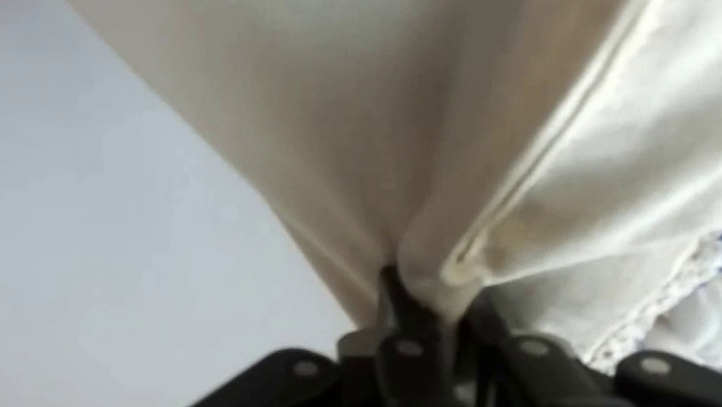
Which sits further from the lens, the spot at 154,264 or the spot at 435,396?
=> Between the spot at 435,396 and the spot at 154,264, the more distant from the lens is the spot at 154,264.
Need to know the nearer one: the spot at 409,339 or the spot at 83,85.
=> Depth-wise, of the spot at 409,339 and the spot at 83,85, the nearer is the spot at 409,339.
From where this photo was taken, how far away is the spot at 280,398?
=> The distance between the lens and the spot at 280,398 is 11 cm.
